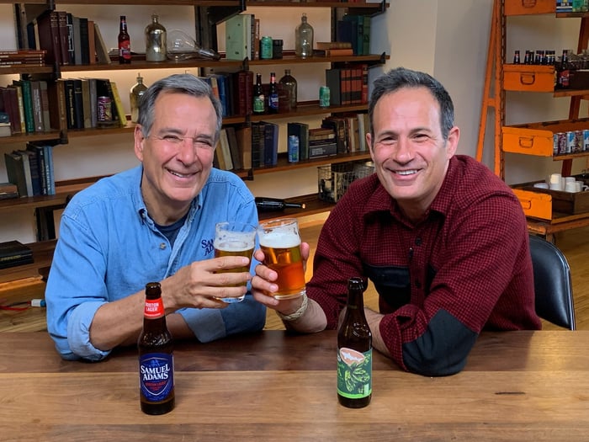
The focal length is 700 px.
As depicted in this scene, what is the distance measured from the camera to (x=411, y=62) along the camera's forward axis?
206 inches

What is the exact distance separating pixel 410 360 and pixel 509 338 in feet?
0.95

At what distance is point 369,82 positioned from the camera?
18.1ft

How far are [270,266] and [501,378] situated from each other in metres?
0.51

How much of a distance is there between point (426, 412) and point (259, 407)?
30 cm

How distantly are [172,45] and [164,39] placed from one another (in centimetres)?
12

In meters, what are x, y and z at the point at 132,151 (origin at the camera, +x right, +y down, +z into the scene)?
(-1.09, -0.46, 4.73)

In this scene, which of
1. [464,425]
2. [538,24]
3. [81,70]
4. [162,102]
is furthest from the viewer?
[538,24]

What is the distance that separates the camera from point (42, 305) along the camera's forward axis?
396 centimetres

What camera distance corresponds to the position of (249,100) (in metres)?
4.73

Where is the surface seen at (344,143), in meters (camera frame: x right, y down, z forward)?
(0.38, -0.59, 5.34)

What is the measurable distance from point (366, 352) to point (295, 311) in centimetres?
34

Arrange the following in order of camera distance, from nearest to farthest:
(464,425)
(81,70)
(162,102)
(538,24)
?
(464,425) < (162,102) < (81,70) < (538,24)

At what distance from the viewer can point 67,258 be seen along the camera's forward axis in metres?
1.61

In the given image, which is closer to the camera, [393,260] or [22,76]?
[393,260]

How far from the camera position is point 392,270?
187 centimetres

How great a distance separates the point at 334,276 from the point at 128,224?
1.81ft

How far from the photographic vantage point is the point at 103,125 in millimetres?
4242

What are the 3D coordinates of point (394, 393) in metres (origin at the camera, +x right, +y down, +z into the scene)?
(0.19, 0.33, 1.35)

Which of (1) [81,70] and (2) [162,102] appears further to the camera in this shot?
(1) [81,70]

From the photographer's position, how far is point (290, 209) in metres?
5.10

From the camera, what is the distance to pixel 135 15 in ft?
14.8
